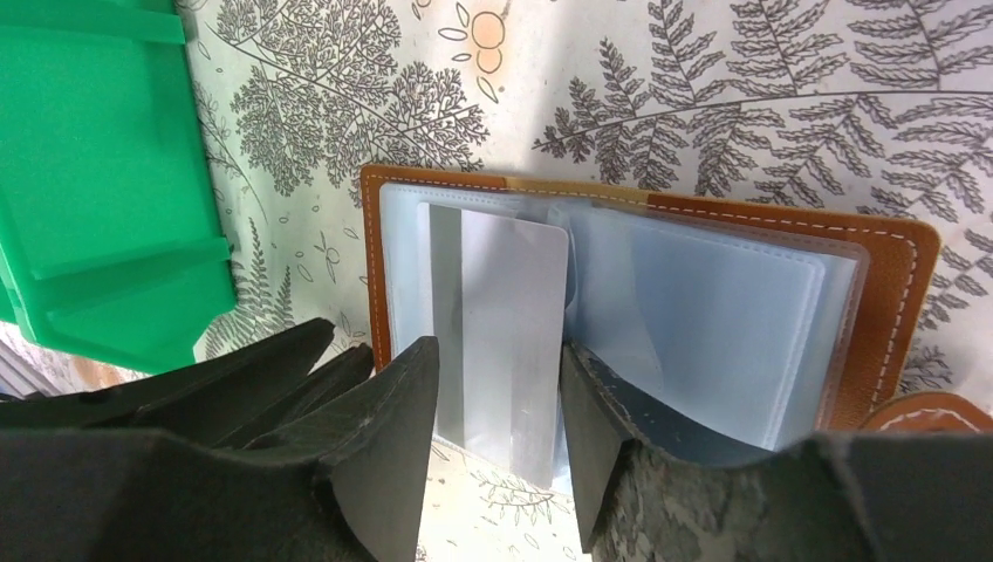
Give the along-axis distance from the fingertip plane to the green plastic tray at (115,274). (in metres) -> 0.04 meters
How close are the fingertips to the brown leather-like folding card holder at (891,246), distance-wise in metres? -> 0.10 meters
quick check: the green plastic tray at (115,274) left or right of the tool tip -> left
